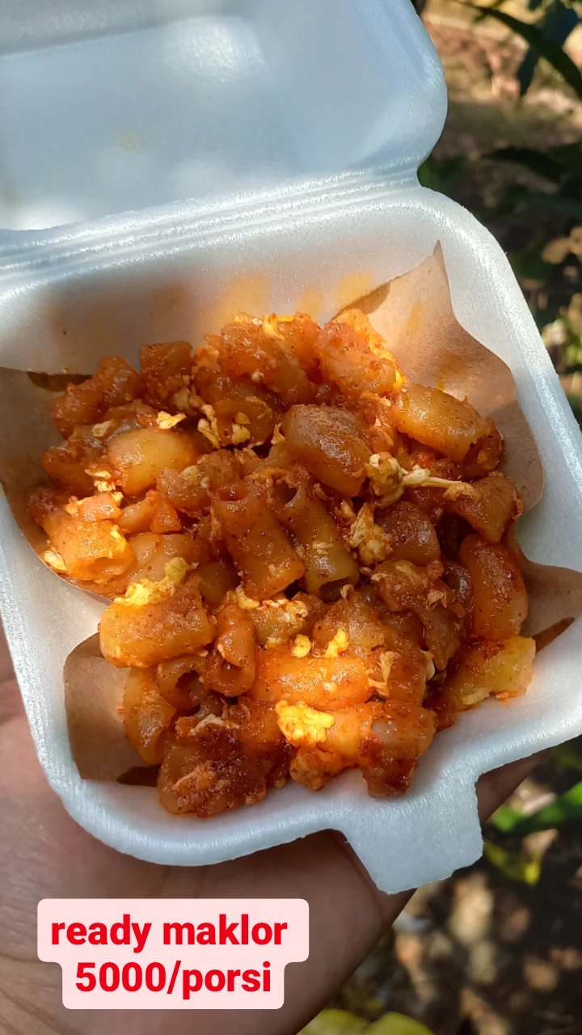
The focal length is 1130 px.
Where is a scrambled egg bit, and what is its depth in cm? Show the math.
Pixel: (155, 588)
Edges: (115, 602), (191, 565)
Size in pixels = √((191 − 115)² + (602 − 565)²) = 85 px
Real size ≈ 1.8 cm
Depth = focal length × real size / size in pixels = 1130 × 1.8 / 85 = 23.9 cm
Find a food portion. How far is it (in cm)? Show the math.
Pixel: (287, 558)
Edges: (121, 359), (432, 736)
Size in pixels = √((432 − 121)² + (736 − 359)²) = 489 px
Real size ≈ 10.5 cm
Depth = focal length × real size / size in pixels = 1130 × 10.5 / 489 = 24.3 cm
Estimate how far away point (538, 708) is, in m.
0.236
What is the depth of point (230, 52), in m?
0.331
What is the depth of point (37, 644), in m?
0.234
